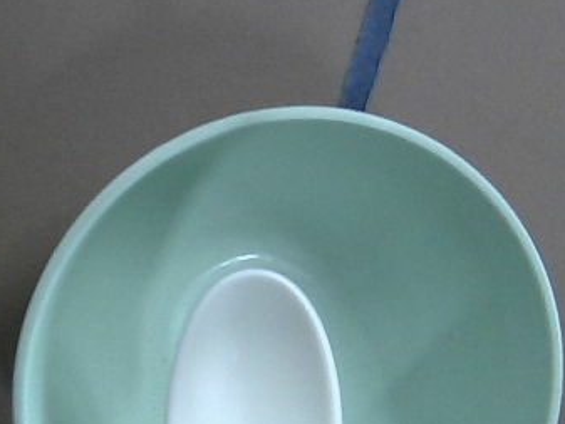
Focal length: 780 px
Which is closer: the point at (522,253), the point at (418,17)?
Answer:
the point at (522,253)
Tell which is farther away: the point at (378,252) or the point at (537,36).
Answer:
the point at (537,36)
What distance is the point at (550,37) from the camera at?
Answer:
25.9 cm
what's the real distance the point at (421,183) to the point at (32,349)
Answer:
10.2 cm
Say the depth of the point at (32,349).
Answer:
17.1 cm
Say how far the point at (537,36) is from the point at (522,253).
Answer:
9.1 cm
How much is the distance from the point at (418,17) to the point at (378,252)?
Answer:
7.6 cm
